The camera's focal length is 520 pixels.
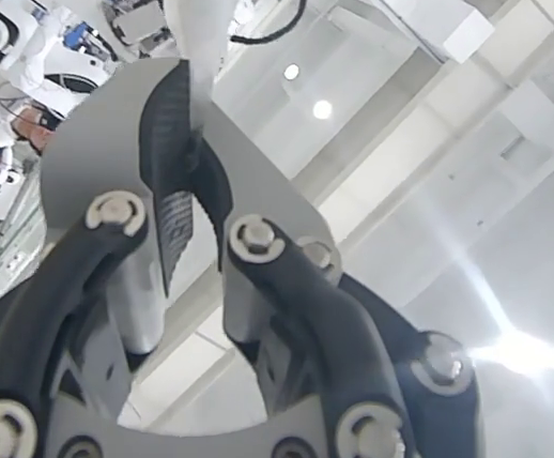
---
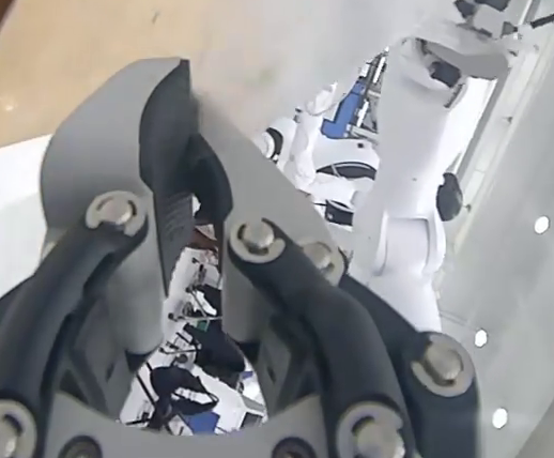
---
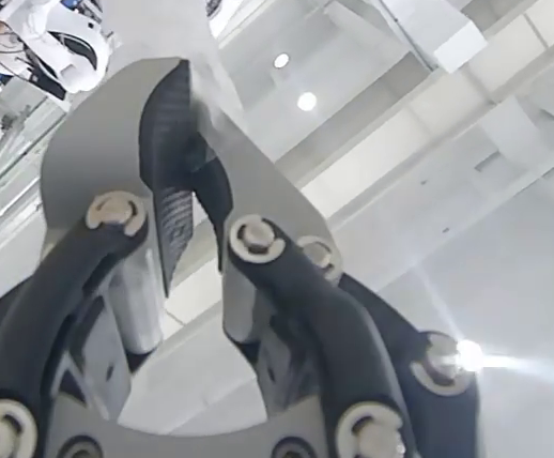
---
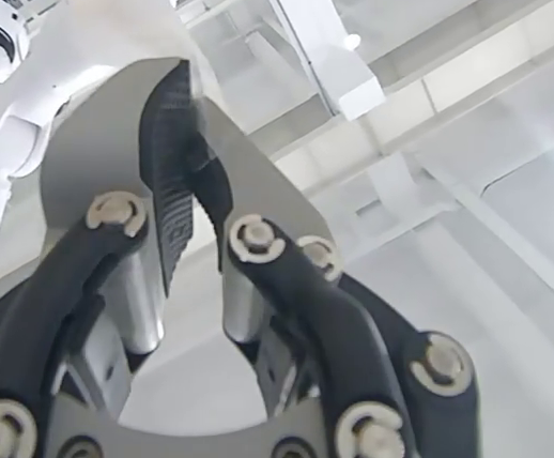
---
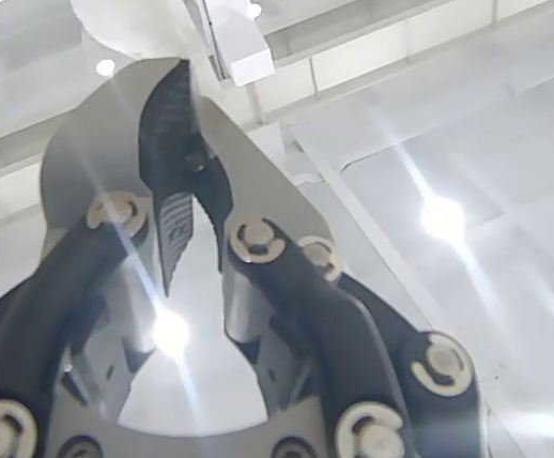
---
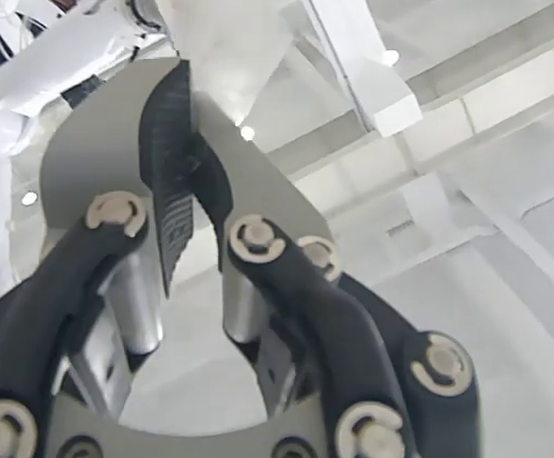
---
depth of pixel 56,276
81 mm
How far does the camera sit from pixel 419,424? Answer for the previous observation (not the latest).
77 mm
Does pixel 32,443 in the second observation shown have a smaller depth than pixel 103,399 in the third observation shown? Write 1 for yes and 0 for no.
1
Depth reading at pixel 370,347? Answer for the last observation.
79 mm
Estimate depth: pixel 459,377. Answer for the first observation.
82 mm
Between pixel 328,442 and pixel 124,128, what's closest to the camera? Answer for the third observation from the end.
pixel 328,442
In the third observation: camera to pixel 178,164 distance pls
114 mm
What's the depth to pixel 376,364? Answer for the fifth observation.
78 mm
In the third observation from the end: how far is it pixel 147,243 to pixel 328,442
41 mm
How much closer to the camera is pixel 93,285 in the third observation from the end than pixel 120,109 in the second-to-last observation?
22 mm
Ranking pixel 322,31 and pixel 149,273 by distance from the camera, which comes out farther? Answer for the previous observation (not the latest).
pixel 322,31
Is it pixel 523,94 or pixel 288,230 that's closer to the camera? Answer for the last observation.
pixel 288,230
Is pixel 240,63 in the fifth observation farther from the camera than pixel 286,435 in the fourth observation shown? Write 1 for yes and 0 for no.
1
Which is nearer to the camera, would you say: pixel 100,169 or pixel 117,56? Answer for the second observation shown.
pixel 100,169
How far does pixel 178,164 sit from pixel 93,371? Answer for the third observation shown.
47 mm
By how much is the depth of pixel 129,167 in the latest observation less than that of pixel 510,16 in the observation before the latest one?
5721 mm
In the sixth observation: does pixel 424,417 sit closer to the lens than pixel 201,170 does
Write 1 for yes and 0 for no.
1
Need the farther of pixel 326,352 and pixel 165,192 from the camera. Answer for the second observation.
pixel 165,192
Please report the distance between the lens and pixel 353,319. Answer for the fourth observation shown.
83 mm
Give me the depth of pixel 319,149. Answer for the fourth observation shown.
5902 mm
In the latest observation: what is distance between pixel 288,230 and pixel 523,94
6227 mm
